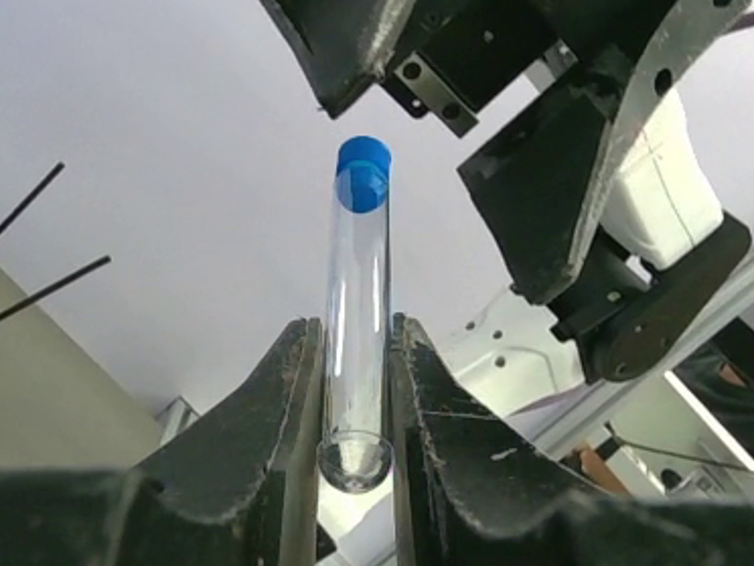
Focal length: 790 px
2.2 cm of clearance, enough for the tube at [353, 457]? Yes or no?
Yes.
